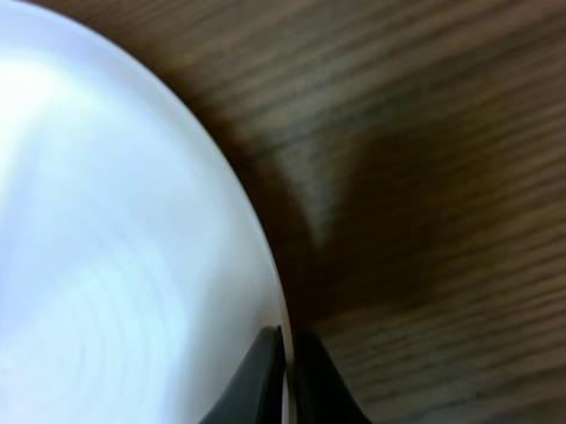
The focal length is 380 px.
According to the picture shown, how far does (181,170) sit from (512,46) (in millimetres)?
90

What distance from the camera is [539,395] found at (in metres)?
0.103

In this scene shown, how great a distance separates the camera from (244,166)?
0.350 feet

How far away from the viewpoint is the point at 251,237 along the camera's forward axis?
0.103 meters

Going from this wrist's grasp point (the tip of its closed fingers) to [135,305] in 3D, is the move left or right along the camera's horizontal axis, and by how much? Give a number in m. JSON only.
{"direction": "left", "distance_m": 0.045}

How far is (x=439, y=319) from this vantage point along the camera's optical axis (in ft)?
0.341

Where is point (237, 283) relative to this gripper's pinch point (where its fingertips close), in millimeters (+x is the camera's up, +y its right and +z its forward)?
(15, -13, 11)

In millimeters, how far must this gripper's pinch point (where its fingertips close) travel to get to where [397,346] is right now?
34

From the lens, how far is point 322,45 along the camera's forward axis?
99mm

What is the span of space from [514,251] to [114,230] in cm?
11.0

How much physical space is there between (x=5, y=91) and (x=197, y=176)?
0.205ft

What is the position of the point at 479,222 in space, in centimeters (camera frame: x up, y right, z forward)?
(-0.3, 5.1, 9.9)

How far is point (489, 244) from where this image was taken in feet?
0.326

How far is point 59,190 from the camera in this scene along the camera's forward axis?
0.112 m

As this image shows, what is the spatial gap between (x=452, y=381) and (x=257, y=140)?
0.282 ft

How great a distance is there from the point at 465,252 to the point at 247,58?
0.078 m

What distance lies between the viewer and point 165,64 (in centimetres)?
10.6

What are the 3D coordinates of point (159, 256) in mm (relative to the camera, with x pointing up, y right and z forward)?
(-13, -36, 111)

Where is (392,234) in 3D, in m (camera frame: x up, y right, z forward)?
(-0.006, 0.029, 0.103)

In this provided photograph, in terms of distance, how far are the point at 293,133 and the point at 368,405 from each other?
8.1cm

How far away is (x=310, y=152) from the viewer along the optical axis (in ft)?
0.340

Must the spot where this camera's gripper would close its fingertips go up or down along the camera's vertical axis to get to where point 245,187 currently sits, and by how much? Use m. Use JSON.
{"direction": "up", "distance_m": 0.041}
